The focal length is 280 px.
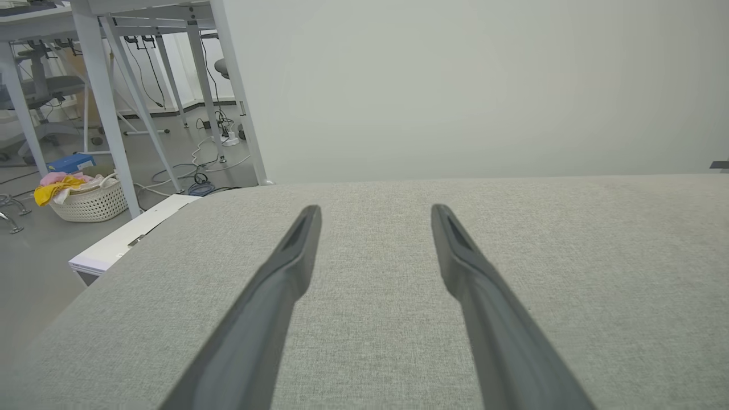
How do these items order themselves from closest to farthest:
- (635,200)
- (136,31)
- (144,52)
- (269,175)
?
1. (635,200)
2. (269,175)
3. (136,31)
4. (144,52)

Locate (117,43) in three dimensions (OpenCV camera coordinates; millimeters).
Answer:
(-954, -585, 1021)

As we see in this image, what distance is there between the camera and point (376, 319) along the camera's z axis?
0.236m

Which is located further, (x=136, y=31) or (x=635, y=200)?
(x=136, y=31)

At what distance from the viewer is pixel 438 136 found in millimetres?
659

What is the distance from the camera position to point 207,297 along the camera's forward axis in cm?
27.3

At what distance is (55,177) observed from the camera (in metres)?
1.107

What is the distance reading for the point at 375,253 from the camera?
0.304 m

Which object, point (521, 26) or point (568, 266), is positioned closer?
point (568, 266)

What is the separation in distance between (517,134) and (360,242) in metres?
0.518

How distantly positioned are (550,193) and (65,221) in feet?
5.877

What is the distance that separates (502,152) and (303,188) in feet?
1.592

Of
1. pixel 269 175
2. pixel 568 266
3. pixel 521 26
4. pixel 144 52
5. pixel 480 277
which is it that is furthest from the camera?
pixel 144 52

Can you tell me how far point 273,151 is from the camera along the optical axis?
28.65 inches

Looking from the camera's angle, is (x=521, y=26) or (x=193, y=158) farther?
(x=193, y=158)

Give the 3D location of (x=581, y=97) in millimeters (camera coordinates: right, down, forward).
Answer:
(466, -210, 580)

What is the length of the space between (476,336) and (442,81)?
0.613m

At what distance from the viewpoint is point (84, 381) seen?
8.18 inches

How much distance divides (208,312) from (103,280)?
0.182 m

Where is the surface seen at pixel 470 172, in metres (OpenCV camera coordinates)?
(0.269, -0.056, 0.700)

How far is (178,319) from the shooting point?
9.99 inches

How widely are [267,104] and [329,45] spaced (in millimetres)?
204

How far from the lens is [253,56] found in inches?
23.94
